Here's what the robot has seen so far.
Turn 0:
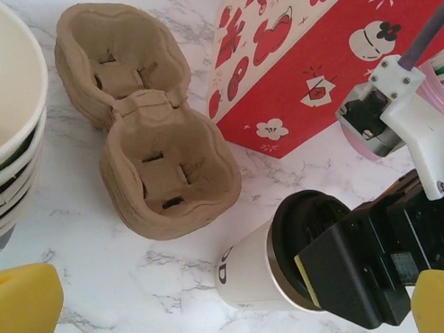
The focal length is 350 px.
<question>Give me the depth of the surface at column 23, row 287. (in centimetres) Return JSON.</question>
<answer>{"value_cm": 8.0}</answer>
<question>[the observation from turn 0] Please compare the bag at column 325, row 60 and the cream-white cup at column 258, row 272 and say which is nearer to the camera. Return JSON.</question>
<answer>{"value": "cream-white cup"}</answer>
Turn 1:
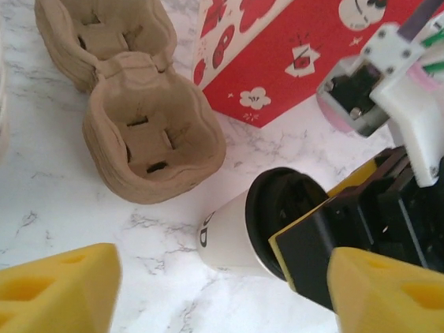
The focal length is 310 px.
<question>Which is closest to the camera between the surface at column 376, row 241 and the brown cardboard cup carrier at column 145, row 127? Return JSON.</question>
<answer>{"value": "surface at column 376, row 241"}</answer>
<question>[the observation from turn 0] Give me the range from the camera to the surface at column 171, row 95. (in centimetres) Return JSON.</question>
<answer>{"value_cm": 32.8}</answer>
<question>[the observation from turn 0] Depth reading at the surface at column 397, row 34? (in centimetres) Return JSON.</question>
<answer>{"value_cm": 28.0}</answer>
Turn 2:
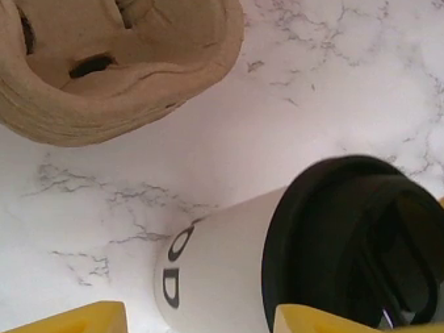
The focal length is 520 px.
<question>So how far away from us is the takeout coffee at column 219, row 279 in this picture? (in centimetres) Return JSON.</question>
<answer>{"value_cm": 19.2}</answer>
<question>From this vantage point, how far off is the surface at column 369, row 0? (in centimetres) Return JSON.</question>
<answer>{"value_cm": 39.5}</answer>
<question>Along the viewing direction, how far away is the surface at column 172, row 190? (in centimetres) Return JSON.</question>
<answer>{"value_cm": 26.7}</answer>
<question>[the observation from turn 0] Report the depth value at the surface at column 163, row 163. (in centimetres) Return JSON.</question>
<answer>{"value_cm": 33.1}</answer>
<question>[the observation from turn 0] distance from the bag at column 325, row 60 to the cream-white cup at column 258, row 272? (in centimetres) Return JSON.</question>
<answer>{"value_cm": 19.1}</answer>
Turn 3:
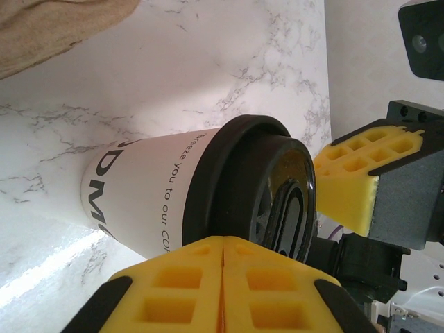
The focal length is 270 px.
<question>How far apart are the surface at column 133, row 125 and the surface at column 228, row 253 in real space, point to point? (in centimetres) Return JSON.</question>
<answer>{"value_cm": 14.3}</answer>
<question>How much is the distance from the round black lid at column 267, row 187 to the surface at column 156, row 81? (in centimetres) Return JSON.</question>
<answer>{"value_cm": 14.0}</answer>
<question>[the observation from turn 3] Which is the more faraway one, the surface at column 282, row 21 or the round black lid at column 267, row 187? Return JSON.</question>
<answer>{"value": "surface at column 282, row 21"}</answer>
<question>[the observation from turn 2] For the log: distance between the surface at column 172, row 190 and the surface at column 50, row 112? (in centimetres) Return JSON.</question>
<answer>{"value_cm": 11.3}</answer>
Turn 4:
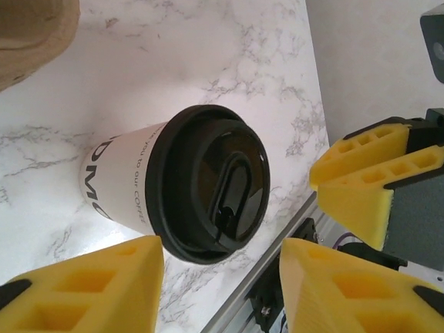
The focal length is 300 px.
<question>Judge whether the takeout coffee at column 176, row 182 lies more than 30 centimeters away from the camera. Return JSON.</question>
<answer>{"value": false}</answer>
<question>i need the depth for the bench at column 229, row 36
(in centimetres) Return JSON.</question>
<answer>{"value_cm": 35.9}</answer>
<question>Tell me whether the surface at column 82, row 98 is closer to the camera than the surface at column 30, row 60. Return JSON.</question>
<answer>{"value": false}</answer>
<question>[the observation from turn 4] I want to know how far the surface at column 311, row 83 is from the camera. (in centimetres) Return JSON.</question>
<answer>{"value_cm": 54.7}</answer>
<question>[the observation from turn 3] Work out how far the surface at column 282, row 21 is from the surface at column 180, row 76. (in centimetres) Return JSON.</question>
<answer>{"value_cm": 22.1}</answer>
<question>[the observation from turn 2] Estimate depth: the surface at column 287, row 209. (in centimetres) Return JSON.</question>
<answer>{"value_cm": 16.7}</answer>
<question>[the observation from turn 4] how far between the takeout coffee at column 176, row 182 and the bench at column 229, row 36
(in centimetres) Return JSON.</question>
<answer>{"value_cm": 27.5}</answer>
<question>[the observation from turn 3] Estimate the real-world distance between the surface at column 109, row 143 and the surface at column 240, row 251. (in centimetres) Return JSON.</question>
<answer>{"value_cm": 13.4}</answer>
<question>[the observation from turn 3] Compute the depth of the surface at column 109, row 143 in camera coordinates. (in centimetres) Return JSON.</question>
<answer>{"value_cm": 17.9}</answer>
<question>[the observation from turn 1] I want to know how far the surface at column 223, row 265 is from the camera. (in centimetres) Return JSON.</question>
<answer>{"value_cm": 27.7}</answer>
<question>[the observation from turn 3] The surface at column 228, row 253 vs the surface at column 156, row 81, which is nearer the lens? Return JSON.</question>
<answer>{"value": "surface at column 228, row 253"}</answer>
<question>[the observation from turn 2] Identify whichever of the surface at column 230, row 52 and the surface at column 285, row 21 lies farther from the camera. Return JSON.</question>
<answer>{"value": "surface at column 285, row 21"}</answer>
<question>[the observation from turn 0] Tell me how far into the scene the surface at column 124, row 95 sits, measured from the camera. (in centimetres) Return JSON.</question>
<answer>{"value_cm": 34.0}</answer>
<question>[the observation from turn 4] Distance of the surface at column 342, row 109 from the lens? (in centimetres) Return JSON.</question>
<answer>{"value_cm": 63.8}</answer>
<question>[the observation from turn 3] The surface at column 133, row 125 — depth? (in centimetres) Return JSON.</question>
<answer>{"value_cm": 19.3}</answer>
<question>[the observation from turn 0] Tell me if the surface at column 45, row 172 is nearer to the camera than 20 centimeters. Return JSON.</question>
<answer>{"value": false}</answer>
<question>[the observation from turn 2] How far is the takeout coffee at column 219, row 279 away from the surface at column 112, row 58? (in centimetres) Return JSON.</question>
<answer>{"value_cm": 10.3}</answer>
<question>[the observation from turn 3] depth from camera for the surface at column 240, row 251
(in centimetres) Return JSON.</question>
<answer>{"value_cm": 7.9}</answer>
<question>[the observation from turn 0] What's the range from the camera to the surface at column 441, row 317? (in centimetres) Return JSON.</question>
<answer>{"value_cm": 8.0}</answer>
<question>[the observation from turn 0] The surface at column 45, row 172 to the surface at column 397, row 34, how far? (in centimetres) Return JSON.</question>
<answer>{"value_cm": 32.0}</answer>
